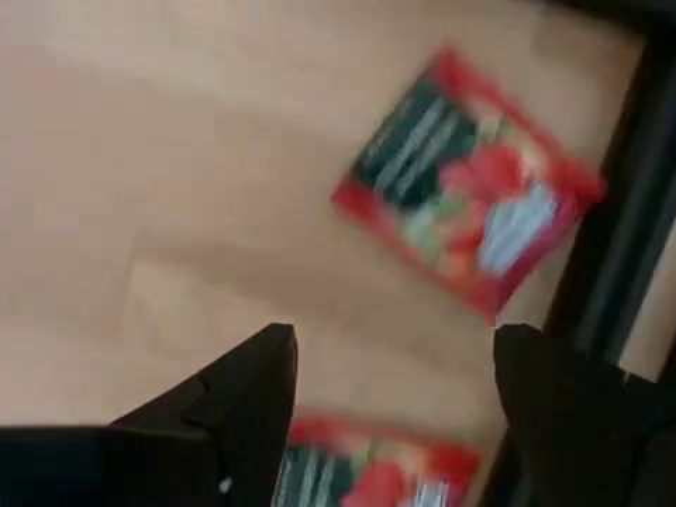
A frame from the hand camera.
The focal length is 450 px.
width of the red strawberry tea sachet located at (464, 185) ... 79 millimetres
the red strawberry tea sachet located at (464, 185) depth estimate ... 169 millimetres
